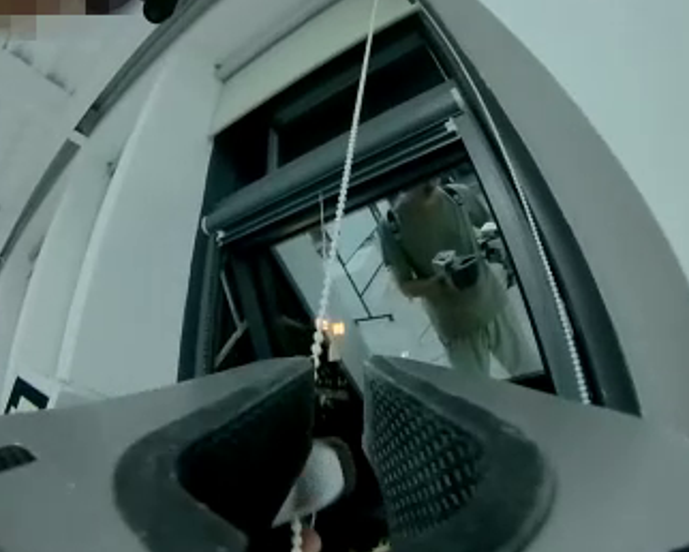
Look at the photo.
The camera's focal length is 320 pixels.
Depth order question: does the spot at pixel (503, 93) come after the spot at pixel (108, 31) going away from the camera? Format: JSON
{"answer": false}
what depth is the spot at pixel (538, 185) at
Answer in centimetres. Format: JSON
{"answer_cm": 40.8}
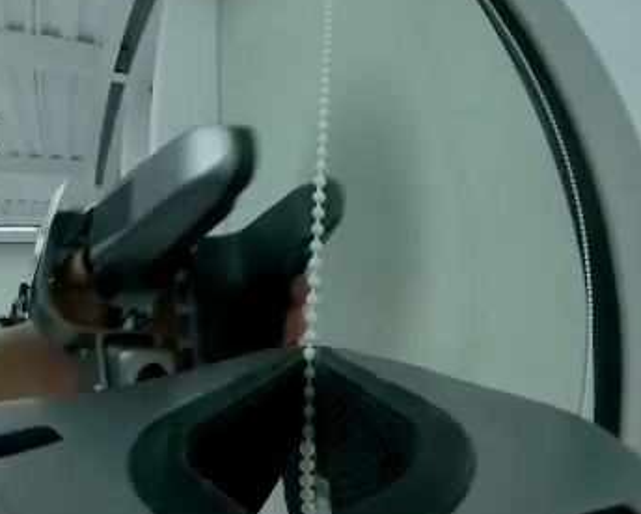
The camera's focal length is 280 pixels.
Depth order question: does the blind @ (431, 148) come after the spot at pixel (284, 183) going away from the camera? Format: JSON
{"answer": false}
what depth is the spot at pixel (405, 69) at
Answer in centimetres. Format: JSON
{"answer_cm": 38.1}
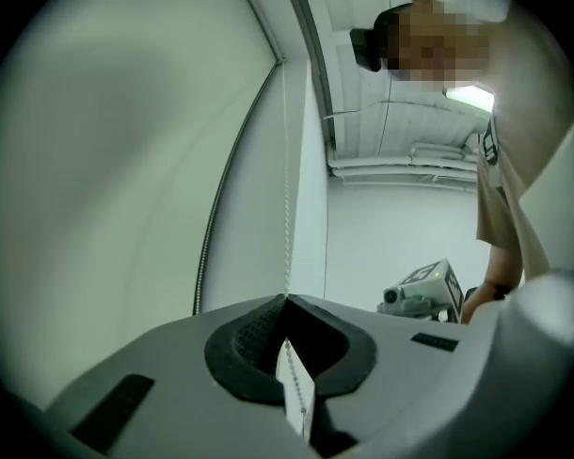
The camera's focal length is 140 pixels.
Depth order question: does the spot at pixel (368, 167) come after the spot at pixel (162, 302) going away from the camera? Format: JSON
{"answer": true}
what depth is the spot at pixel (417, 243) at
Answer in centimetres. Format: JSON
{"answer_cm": 145.6}
